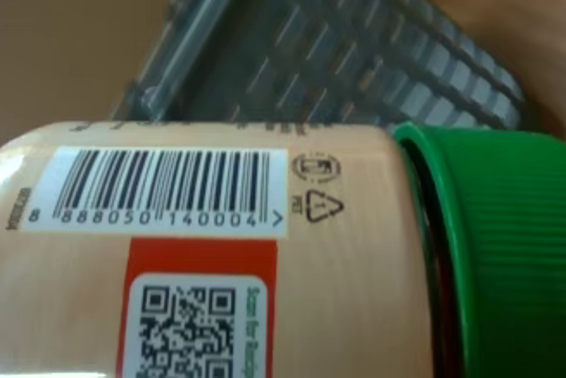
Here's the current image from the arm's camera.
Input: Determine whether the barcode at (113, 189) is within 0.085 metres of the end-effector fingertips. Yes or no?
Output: yes
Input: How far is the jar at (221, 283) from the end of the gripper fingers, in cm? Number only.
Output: 3.6
